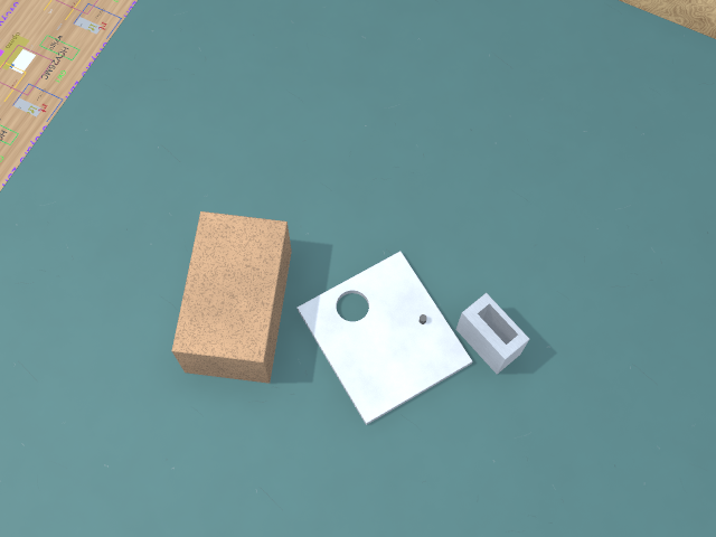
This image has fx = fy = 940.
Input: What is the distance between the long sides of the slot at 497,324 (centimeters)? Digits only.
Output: 1.7
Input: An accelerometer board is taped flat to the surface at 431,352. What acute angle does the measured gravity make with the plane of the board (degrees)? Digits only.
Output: 90
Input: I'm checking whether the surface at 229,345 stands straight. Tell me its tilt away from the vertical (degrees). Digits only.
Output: 90
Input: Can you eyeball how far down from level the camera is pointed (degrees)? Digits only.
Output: 68
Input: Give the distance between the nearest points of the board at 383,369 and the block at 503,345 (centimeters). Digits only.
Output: 0.6
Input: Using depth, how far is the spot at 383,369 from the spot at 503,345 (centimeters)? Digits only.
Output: 13.2
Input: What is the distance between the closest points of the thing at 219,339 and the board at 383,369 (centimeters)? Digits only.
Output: 1.7
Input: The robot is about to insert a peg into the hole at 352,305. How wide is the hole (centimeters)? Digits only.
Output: 3.6
